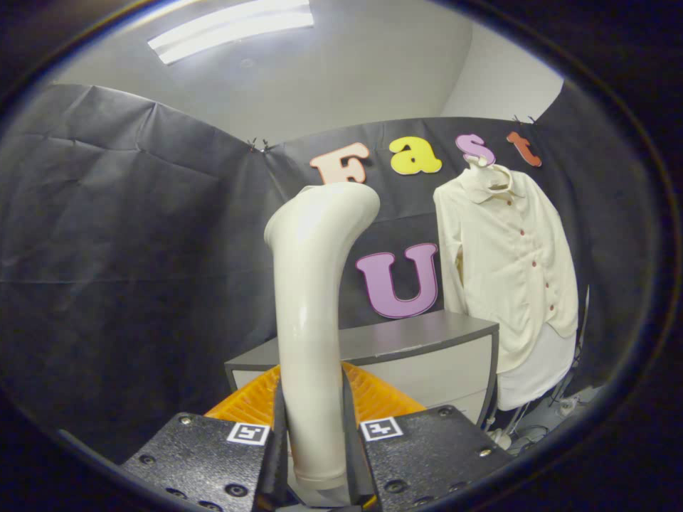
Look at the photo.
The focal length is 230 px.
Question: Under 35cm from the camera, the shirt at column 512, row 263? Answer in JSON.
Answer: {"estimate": false}

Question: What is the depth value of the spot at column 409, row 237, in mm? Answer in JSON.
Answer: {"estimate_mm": 856}

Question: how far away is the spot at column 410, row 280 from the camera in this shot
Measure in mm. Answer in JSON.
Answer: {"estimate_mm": 837}

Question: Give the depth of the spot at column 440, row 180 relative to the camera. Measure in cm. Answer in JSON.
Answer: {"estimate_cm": 88.9}

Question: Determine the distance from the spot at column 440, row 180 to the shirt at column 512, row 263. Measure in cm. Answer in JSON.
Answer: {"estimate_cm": 56.5}

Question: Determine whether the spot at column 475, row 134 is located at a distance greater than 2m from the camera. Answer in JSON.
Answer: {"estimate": false}

